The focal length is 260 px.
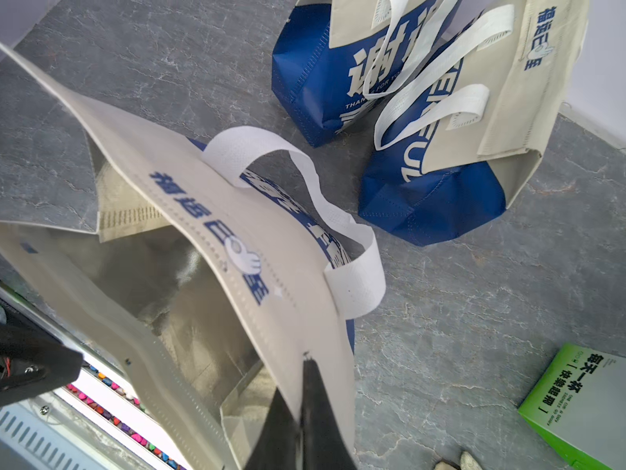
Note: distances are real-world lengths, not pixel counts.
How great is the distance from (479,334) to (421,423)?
14.6 cm

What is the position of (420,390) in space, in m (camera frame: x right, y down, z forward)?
(0.151, 0.205, 0.388)

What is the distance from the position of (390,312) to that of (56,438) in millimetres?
470

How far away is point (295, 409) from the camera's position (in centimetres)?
7.2

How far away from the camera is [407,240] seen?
41.6 cm

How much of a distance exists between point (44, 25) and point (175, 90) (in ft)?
0.791

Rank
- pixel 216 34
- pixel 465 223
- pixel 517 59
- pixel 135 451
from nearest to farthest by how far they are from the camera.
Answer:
1. pixel 517 59
2. pixel 465 223
3. pixel 135 451
4. pixel 216 34

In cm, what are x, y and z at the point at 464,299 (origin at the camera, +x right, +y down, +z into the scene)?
(22.7, 9.1, 41.6)

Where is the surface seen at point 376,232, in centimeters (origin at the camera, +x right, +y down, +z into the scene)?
(9.7, -0.5, 41.4)

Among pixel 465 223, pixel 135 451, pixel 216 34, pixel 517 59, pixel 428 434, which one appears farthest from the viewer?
pixel 216 34

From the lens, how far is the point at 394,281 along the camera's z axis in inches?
15.99

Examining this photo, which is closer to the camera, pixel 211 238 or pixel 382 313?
pixel 211 238

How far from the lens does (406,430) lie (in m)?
0.378

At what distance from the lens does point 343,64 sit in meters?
0.258

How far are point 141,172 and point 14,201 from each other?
47.5cm

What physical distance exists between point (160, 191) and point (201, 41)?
0.478m

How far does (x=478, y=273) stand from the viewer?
0.425 metres

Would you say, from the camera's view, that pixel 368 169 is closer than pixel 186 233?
No

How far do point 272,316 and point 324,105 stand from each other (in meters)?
0.289

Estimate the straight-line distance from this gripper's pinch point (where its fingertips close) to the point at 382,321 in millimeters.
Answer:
324

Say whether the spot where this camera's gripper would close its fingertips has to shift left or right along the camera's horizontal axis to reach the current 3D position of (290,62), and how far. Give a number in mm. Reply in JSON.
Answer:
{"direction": "left", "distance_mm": 25}

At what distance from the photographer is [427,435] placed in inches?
14.98

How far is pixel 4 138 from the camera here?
36.2 cm

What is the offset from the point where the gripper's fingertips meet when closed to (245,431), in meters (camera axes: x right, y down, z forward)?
(-0.035, 0.061, 0.062)

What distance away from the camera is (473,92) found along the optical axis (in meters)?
0.210

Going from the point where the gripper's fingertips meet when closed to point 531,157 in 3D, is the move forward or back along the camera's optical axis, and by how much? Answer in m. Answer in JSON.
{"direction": "forward", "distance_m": 0.088}
